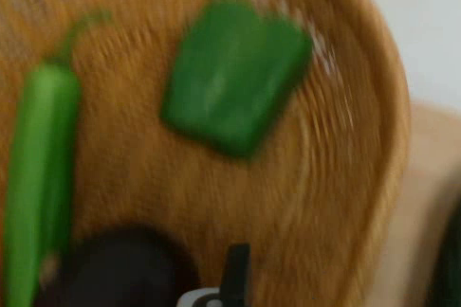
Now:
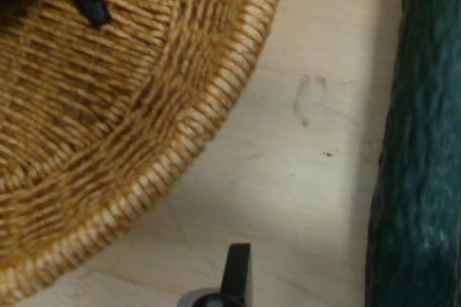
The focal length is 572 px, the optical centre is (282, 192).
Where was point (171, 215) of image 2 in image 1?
out of view
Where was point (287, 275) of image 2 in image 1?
out of view
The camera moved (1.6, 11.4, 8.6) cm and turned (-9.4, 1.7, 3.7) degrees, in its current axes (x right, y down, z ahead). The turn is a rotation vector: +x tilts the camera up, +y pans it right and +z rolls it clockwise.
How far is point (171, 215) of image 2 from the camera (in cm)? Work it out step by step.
Same point in image 1: out of view, so can't triangulate
Depth ≈ 25.1 cm
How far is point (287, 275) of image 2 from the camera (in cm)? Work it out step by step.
Same point in image 1: out of view, so can't triangulate
Depth ≈ 25.1 cm
